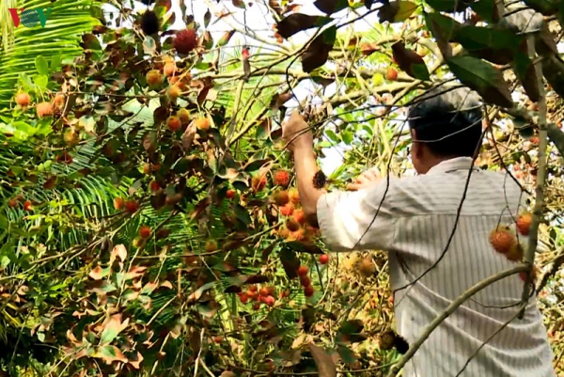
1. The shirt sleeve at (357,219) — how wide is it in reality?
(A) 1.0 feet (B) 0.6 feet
B
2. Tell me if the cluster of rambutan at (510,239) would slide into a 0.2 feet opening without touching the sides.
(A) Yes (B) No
B
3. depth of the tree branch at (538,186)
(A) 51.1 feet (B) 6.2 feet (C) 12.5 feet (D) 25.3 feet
B
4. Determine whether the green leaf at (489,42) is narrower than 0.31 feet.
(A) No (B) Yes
B
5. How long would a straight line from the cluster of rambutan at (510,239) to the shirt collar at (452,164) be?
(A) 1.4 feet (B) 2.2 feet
B
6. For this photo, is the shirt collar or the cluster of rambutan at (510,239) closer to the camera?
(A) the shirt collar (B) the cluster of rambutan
B
